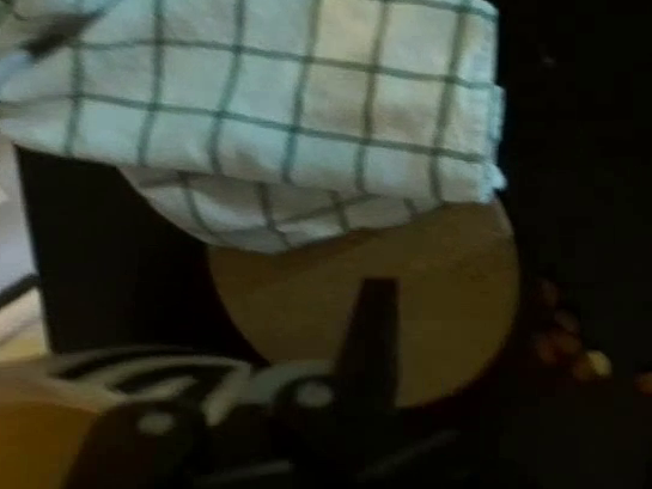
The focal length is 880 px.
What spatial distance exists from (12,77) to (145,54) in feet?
0.21

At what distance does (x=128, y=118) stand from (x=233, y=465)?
384 millimetres

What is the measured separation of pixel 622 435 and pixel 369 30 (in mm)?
267

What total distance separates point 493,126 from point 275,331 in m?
0.19

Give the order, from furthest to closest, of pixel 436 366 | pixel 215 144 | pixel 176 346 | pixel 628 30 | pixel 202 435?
pixel 176 346 > pixel 436 366 > pixel 215 144 > pixel 628 30 > pixel 202 435

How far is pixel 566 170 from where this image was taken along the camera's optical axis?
0.44 meters

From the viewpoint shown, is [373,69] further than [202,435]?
Yes

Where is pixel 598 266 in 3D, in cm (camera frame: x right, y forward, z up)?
(14.5, 45.2, -1.2)

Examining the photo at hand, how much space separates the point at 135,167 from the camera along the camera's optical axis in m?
0.49

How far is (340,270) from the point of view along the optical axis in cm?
49.7

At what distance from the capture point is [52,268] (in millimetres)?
594

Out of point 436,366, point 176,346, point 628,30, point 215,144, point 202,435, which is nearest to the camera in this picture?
point 202,435

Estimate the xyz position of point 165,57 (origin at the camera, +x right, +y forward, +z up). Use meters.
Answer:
(-0.080, 0.466, 0.096)

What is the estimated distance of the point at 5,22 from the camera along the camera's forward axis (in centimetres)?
44.4

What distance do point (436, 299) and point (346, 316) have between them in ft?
0.18

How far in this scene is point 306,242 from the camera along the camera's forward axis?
0.48m

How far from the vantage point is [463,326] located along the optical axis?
487mm

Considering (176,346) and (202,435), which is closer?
(202,435)

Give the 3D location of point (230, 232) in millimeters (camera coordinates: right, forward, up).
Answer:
(-50, 488, 7)

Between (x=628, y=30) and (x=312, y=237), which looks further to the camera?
(x=312, y=237)

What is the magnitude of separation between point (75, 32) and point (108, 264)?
0.17 metres

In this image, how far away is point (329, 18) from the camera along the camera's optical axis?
0.44m

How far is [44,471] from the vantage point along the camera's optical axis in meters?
0.52
